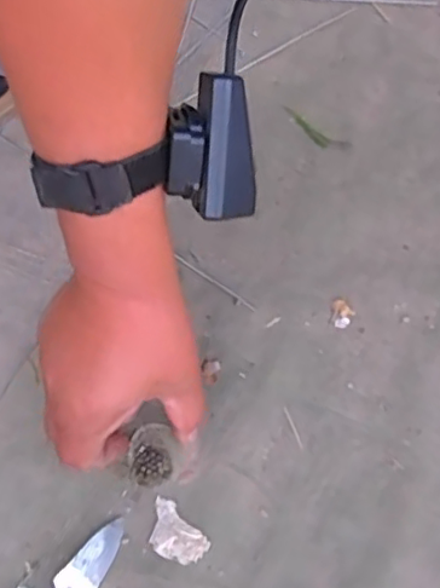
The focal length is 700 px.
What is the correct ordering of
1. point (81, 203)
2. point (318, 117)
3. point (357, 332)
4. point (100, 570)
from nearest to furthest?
point (81, 203), point (100, 570), point (357, 332), point (318, 117)

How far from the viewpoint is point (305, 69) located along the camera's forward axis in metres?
0.664

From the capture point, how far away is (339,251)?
1.816 ft

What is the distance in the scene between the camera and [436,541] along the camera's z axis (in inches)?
16.88

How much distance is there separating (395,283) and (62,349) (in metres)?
0.268

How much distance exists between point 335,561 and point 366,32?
0.507 meters

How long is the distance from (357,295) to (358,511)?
0.530 ft

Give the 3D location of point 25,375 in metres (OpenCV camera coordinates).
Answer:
(-0.134, 0.056, 0.478)

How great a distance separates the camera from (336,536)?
0.428m

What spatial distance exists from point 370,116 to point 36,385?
14.88 inches

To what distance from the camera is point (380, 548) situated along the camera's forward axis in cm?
42.5

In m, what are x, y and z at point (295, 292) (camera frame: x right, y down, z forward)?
(0.056, -0.001, 0.528)

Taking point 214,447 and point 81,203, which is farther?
point 214,447

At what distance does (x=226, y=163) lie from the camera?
341 mm

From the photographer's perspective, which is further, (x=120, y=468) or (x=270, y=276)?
(x=270, y=276)

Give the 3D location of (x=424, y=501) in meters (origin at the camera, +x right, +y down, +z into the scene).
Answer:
(0.128, 0.130, 0.443)

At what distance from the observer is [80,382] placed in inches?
14.84

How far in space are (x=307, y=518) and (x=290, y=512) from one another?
0.036 feet

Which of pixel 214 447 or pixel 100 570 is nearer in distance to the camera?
pixel 100 570

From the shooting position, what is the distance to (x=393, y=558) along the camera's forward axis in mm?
421

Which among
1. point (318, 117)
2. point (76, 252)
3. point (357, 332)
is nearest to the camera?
point (76, 252)

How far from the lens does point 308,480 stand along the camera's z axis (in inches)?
17.67

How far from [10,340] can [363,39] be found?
449 millimetres
